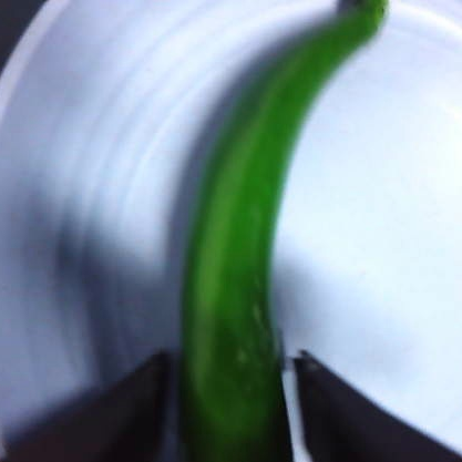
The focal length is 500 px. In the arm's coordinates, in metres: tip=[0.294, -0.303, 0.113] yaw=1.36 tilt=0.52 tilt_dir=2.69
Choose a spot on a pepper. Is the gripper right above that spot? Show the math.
Pepper: pixel (235, 322)
Going straight down, the gripper lands at: (231, 368)
Error right in the image ~ 0.000 m
Error up in the image ~ 0.011 m
Image right, in the arm's axes = (cos(yaw), sin(yaw)) = (cos(1.36), sin(1.36)) = (0.209, 0.978)
Image up, in the arm's axes = (-sin(yaw), cos(yaw)) = (-0.978, 0.209)
Move = error right * image right + error up * image up = 0.000 * (0.209, 0.978) + 0.011 * (-0.978, 0.209) = (-0.011, 0.002) m
Goal = tip + move = (0.294, -0.303) + (-0.011, 0.002) = (0.283, -0.301) m
Length of the move = sqrt((-0.011)**2 + 0.002**2) = 0.011 m
Lined up (within 0.02 m)? 0.011 < 0.02, so yes
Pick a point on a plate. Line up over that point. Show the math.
Plate: pixel (424, 277)
Going straight down, the gripper lands at: (231, 368)
Error right in the image ~ 0.079 m
Error up in the image ~ 0.030 m
Image right, in the arm's axes = (cos(yaw), sin(yaw)) = (cos(1.36), sin(1.36)) = (0.209, 0.978)
Image up, in the arm's axes = (-sin(yaw), cos(yaw)) = (-0.978, 0.209)
Move = error right * image right + error up * image up = 0.079 * (0.209, 0.978) + 0.030 * (-0.978, 0.209) = (-0.013, 0.084) m
Goal = tip + move = (0.294, -0.303) + (-0.013, 0.084) = (0.281, -0.219) m
Length of the move = sqrt((-0.013)**2 + 0.084**2) = 0.085 m
Lined up before moving (within 0.02 m)? 0.085 >= 0.02, so no
